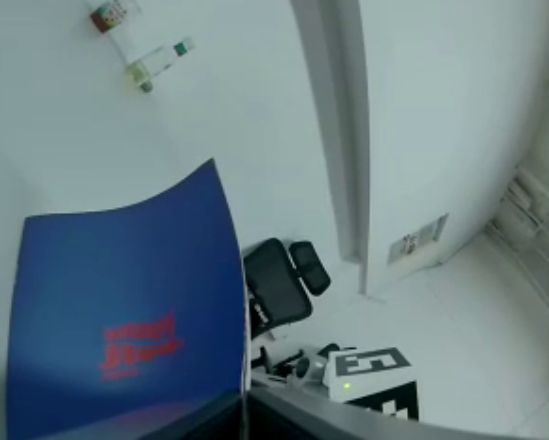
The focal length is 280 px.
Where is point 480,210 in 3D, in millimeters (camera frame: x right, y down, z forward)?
(1906, -119, 2398)

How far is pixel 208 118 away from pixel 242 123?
0.469 ft

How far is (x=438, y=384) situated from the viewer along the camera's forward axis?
2178mm

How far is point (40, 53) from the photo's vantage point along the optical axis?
0.918ft

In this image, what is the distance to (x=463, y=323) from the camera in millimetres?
2430

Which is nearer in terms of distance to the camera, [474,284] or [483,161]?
[483,161]

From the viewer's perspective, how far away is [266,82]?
1.03m

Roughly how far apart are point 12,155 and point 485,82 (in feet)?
5.93

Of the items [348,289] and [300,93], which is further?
[348,289]

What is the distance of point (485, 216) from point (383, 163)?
6.529 feet

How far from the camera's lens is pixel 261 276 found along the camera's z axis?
164.7 cm

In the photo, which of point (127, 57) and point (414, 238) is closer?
point (127, 57)

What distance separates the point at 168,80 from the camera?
2.891ft

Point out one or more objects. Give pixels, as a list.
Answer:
- blue cover (121, 316)

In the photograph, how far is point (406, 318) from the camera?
257.7cm

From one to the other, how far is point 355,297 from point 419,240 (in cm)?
82.4

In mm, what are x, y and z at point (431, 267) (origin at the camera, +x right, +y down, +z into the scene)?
(1658, 469, 2828)

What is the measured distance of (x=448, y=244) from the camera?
262.9cm
